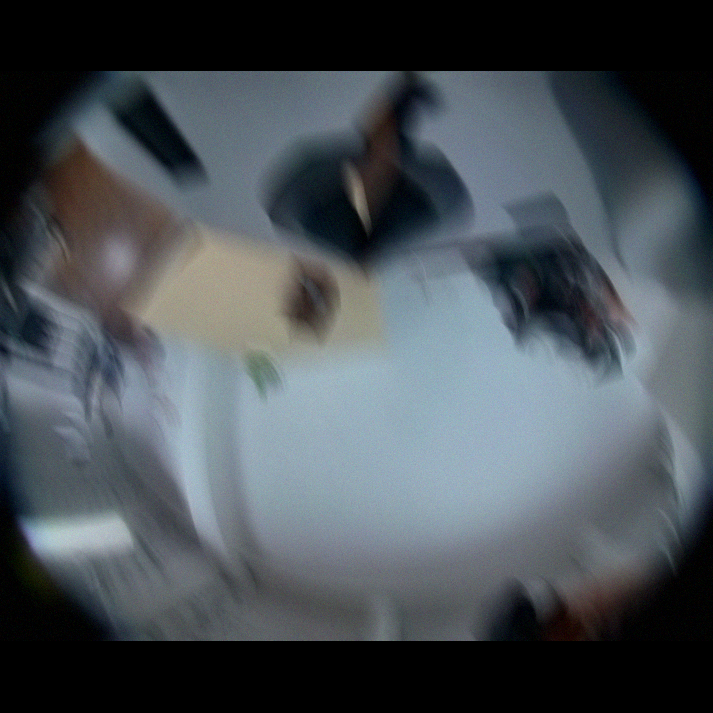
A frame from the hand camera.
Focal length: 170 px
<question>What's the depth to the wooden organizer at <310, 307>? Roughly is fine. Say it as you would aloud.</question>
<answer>forty-five centimetres</answer>
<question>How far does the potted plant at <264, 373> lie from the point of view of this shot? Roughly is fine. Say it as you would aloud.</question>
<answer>eighty-three centimetres</answer>
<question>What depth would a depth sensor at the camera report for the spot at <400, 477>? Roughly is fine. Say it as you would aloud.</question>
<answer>eighty-seven centimetres</answer>
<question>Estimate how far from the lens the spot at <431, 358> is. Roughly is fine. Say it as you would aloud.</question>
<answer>one hundred two centimetres</answer>
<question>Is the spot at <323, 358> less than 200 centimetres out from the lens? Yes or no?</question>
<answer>yes</answer>
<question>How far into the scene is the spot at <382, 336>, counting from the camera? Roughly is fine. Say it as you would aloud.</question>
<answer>ninety-one centimetres</answer>
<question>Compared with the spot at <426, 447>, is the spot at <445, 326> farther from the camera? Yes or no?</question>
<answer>yes</answer>
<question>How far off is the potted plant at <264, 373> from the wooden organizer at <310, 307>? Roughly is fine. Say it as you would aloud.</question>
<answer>fifty-eight centimetres</answer>
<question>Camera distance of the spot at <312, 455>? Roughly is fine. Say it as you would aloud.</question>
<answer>one hundred two centimetres</answer>
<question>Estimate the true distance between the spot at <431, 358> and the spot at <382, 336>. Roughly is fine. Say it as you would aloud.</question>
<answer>thirty-seven centimetres</answer>
